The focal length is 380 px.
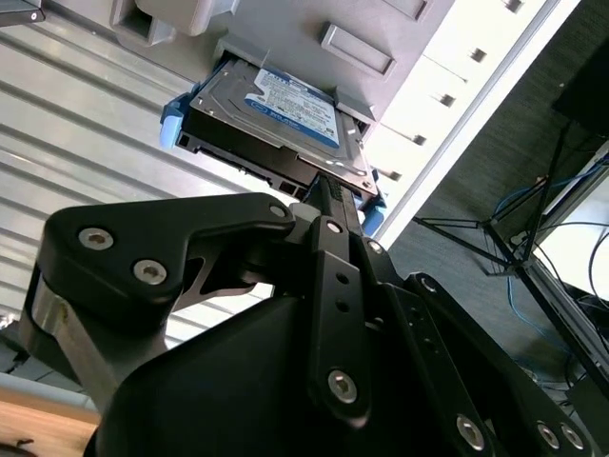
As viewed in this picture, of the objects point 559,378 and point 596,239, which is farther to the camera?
point 559,378

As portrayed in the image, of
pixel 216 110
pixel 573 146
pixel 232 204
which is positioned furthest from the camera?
pixel 573 146

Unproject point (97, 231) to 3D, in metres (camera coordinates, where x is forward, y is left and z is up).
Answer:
(0.076, 0.042, -0.001)

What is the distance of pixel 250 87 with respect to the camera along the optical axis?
0.729 ft

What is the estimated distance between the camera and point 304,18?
27.7 cm

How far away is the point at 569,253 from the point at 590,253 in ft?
0.233

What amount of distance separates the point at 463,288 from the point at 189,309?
1356 mm

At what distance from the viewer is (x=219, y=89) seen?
19.5cm

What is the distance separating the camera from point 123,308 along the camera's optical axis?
0.068m

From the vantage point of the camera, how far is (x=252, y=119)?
0.184 m

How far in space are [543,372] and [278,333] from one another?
2212 mm

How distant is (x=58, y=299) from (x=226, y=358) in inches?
1.43

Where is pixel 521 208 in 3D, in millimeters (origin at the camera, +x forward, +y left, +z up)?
(1302, -761, 60)

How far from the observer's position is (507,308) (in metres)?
1.596

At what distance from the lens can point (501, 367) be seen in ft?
0.299

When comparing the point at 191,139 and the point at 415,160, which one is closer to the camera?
the point at 191,139

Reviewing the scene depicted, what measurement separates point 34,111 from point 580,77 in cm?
129.0

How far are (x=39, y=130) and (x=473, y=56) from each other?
0.376 meters

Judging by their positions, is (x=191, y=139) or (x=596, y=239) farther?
(x=596, y=239)

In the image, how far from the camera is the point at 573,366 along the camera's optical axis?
1.779m

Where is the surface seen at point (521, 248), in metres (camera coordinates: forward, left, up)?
(1.217, -0.712, -0.074)

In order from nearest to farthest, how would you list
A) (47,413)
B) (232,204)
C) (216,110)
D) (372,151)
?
(232,204) → (216,110) → (372,151) → (47,413)

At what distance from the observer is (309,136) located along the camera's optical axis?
0.668ft
